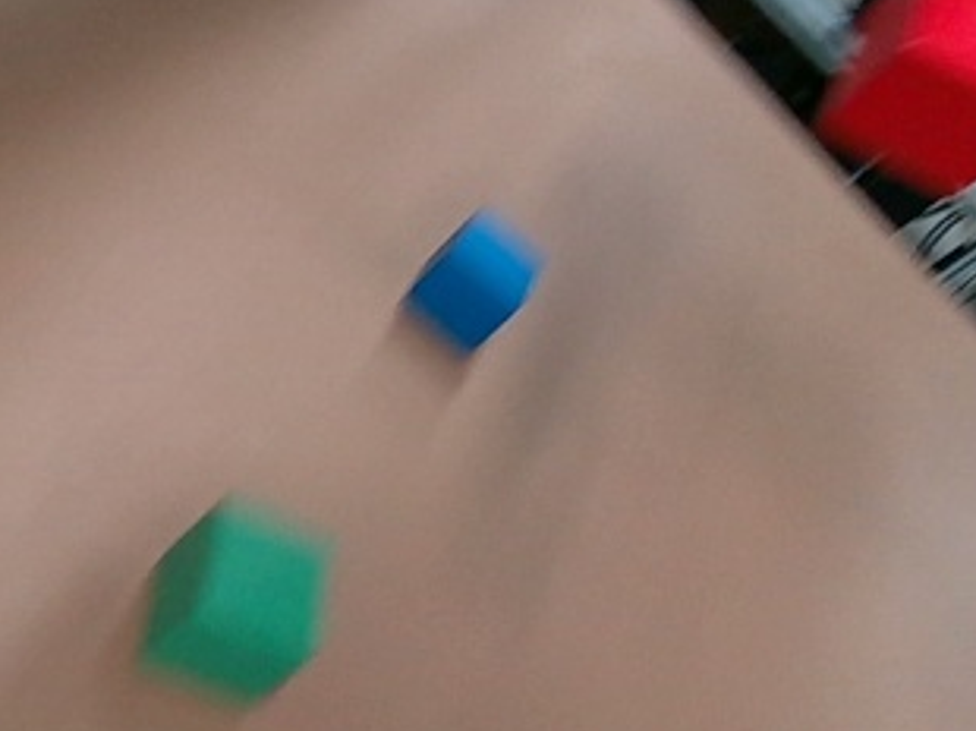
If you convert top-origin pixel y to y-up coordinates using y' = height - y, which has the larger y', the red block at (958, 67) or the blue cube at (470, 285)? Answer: The red block
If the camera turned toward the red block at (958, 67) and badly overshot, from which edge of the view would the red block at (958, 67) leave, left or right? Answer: Left
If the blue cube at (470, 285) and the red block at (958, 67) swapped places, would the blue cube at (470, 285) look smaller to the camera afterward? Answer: No
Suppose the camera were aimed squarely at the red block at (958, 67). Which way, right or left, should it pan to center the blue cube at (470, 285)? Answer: Left
